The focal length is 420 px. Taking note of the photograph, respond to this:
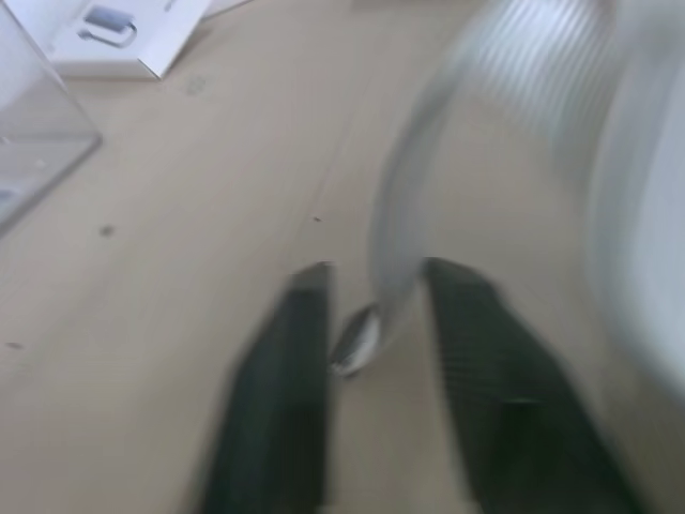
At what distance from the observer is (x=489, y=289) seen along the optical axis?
8.0 centimetres

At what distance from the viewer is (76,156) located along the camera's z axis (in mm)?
285

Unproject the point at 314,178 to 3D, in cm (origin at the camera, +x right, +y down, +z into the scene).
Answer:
(-1.5, -3.6, 20.1)

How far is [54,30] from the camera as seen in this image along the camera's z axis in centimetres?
42.0

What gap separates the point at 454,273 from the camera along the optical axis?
82mm

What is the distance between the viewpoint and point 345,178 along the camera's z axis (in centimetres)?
19.1

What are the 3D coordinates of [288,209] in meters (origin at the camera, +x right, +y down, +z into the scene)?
(-0.025, -0.020, 0.189)

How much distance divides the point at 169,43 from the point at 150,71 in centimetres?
3.0

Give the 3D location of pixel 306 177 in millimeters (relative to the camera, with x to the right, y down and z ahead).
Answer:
(-19, -37, 203)

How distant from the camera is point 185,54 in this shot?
0.406 metres

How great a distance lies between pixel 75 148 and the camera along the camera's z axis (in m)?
0.293

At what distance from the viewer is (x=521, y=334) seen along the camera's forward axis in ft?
0.231

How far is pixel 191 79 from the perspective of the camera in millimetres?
352
